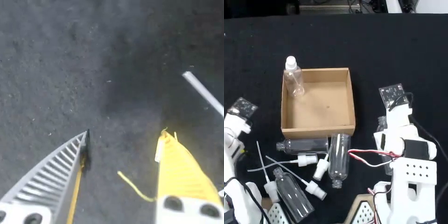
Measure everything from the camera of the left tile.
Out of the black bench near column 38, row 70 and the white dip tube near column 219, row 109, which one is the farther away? black bench
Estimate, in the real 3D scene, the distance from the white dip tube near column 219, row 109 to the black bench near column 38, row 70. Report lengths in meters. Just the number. 0.12
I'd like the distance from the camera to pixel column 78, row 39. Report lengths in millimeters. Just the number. 135
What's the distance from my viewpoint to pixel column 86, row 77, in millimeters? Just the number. 141
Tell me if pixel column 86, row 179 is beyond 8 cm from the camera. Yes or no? Yes
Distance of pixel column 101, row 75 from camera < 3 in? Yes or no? No
